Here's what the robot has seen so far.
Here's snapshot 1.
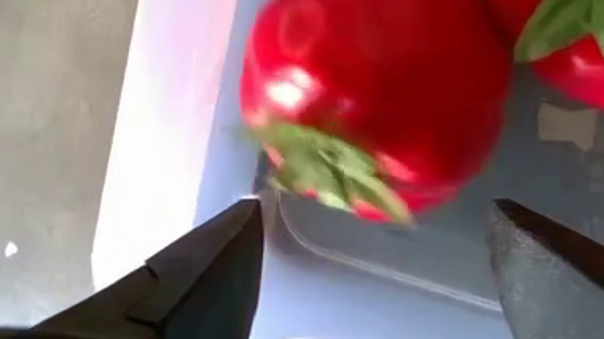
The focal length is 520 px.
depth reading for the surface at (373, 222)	7 in
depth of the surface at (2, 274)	59 in
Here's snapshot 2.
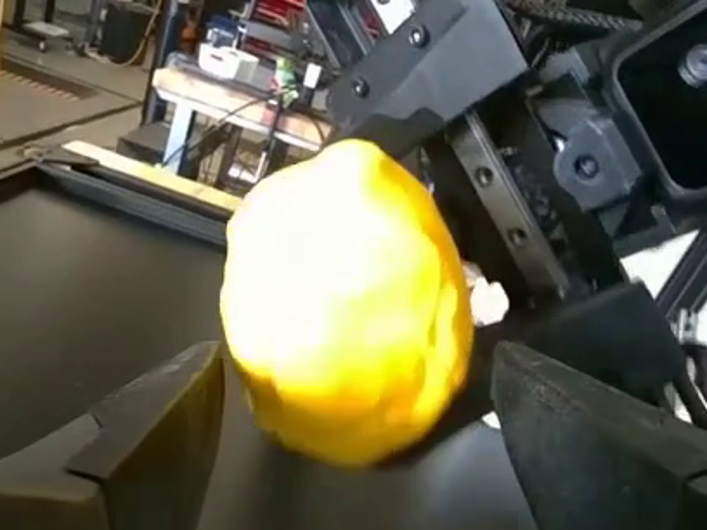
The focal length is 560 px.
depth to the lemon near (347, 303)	4 in
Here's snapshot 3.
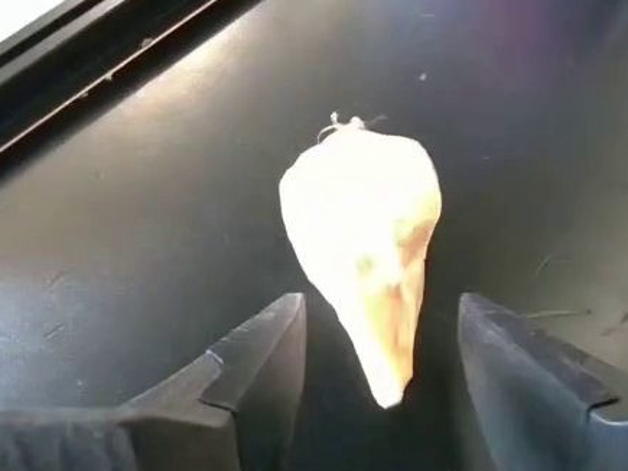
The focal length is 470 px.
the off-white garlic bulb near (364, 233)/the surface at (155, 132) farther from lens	the surface at (155, 132)
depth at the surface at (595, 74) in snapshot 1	4 in
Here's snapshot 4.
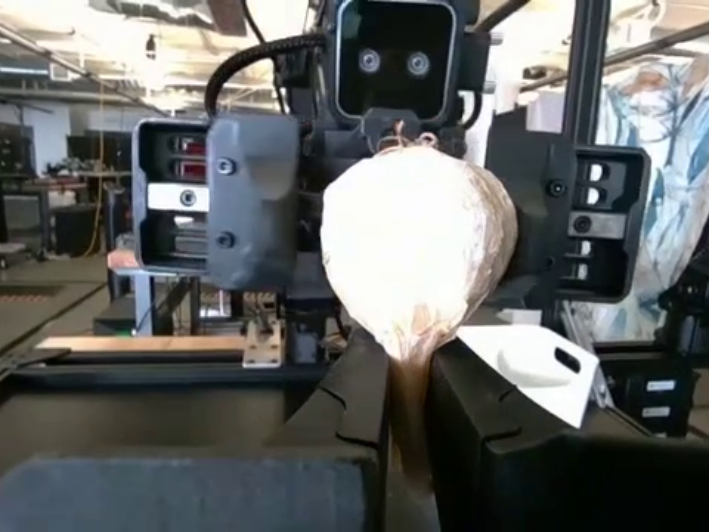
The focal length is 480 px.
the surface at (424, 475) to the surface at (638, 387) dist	30 in
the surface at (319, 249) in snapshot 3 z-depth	4 in
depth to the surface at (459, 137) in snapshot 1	4 in
